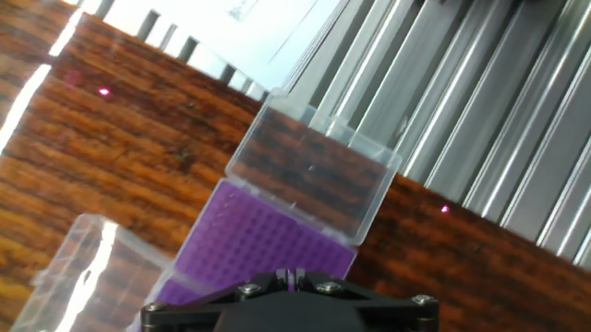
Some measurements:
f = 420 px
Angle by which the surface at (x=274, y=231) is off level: 3°
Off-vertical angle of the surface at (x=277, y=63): 89°
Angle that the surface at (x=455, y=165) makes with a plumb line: 90°
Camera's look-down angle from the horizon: 87°
